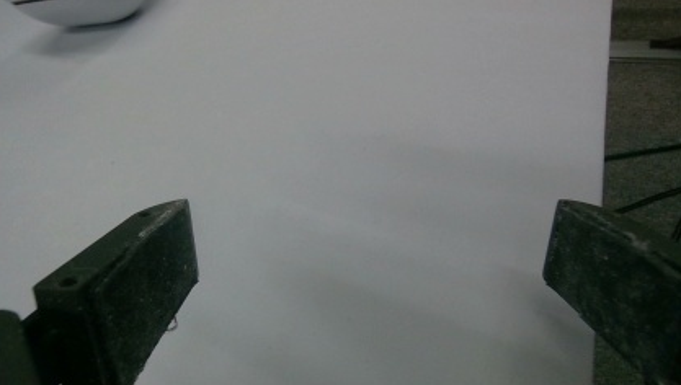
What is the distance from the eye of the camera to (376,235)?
0.408ft

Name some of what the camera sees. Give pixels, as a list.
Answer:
- bowl (72,8)

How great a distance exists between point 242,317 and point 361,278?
4.2 centimetres

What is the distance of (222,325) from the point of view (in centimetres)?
11.9

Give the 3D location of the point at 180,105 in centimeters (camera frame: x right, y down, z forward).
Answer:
(-9.6, -5.2, 21.2)

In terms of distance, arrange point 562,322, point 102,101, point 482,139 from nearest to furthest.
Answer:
point 562,322 < point 482,139 < point 102,101

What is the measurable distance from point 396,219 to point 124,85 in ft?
0.744

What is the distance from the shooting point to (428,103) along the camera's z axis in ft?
0.515

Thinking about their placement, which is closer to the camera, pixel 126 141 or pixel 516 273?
pixel 516 273

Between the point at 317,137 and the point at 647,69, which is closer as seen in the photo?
the point at 317,137

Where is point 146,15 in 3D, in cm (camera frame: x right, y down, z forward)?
(-18.0, -16.5, 32.7)

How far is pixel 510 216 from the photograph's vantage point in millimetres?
117

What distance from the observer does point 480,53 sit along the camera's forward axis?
0.168 m

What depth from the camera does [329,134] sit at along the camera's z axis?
0.162 metres

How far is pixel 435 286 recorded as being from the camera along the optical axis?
109 millimetres

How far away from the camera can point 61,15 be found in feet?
0.975

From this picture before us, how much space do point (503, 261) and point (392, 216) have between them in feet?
0.127

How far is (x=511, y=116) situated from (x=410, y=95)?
4.5cm
